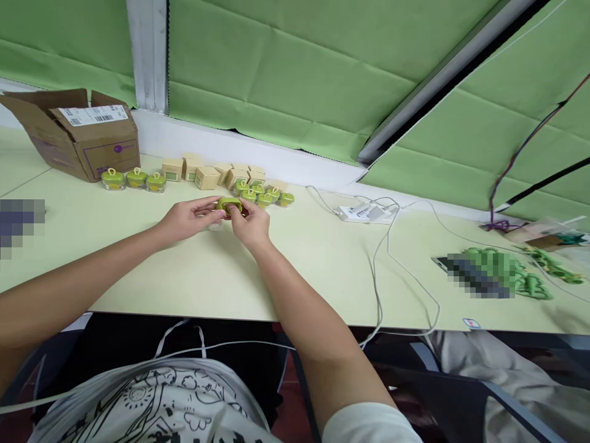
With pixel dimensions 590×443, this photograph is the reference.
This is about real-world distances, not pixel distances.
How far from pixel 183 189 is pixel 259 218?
0.29 meters

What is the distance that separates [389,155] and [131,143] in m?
0.77

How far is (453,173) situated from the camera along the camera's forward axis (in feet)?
2.90

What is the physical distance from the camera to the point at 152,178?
0.40 m

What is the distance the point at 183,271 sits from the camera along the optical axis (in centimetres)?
32.4

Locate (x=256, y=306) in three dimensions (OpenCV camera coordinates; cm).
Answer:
(-6.7, 19.7, 33.6)

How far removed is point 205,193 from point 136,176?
7.08 inches

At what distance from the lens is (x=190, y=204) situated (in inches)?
11.77

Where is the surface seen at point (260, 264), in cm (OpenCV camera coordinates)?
(-5.8, 9.6, 32.9)

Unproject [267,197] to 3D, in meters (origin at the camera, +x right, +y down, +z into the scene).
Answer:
(-0.076, -0.087, 0.542)

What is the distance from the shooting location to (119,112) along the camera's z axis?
1.104 ft

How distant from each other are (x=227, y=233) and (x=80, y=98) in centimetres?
53.0

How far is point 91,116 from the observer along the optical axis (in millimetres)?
292

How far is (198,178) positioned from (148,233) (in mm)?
326

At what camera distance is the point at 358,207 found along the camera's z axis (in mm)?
698

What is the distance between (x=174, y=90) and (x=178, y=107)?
5.3 cm

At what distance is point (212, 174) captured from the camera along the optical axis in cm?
47.9

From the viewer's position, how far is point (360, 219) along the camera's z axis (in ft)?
2.32
